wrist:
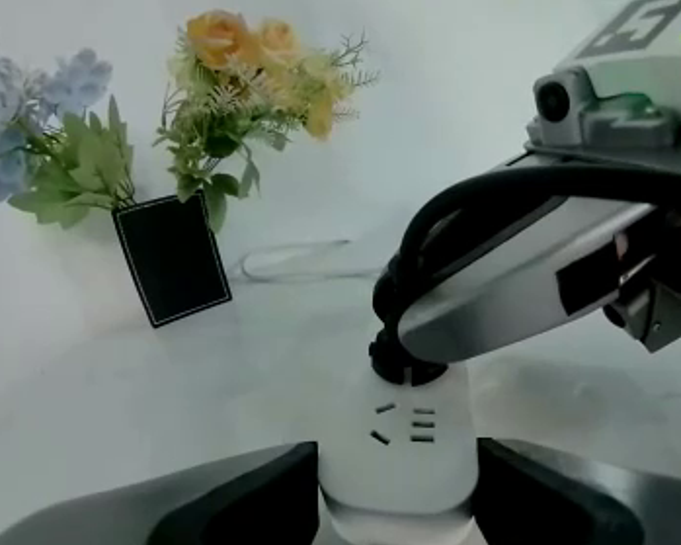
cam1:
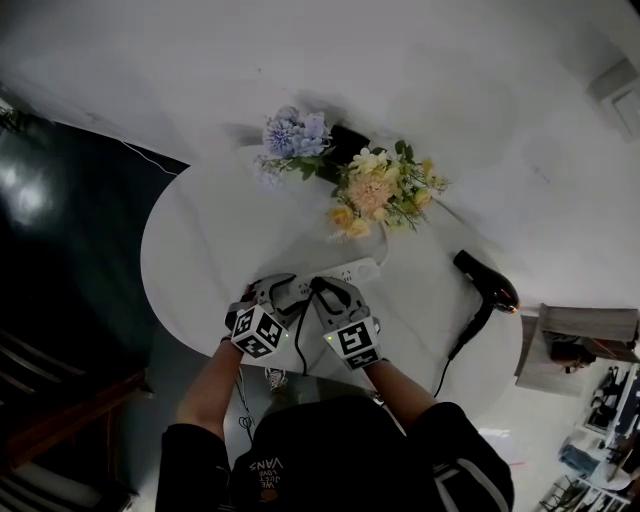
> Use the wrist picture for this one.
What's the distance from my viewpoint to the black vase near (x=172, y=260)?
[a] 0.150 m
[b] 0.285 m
b
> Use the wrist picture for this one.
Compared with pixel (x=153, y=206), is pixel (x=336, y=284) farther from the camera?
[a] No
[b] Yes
b
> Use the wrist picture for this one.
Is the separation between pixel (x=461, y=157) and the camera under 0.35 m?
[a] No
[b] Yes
a
